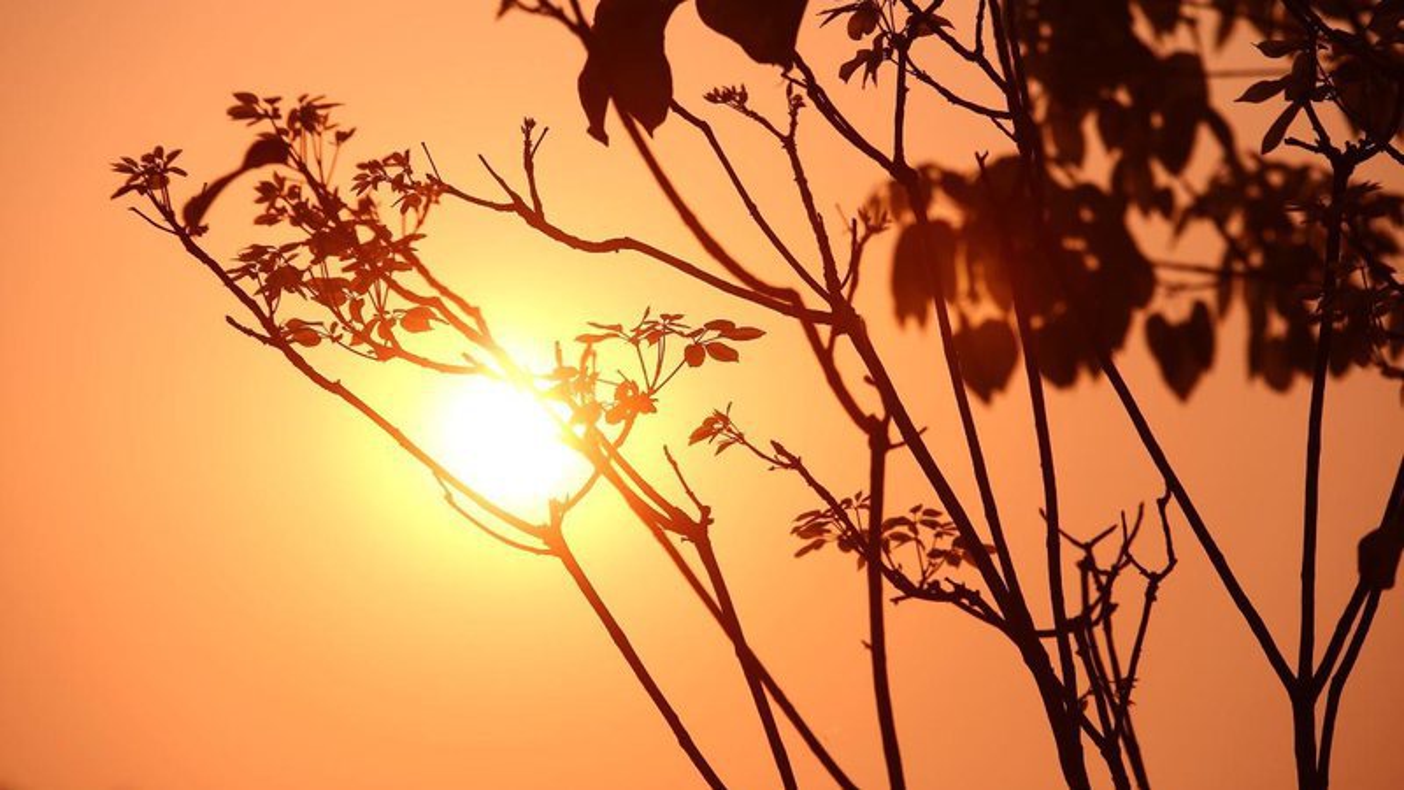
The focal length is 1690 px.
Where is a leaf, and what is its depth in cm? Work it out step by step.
Position in the image: (922, 269)
Opposite edges: (904, 323), (936, 220)
Size in pixels = √((936 − 904)² + (323 − 220)²) = 108 px
True size ≈ 10.0 cm
Depth = focal length × true size ÷ size in pixels = 1690 × 10.0 ÷ 108 = 156.5 cm
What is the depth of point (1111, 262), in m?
1.737
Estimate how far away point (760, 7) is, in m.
0.906
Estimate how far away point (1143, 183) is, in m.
1.868
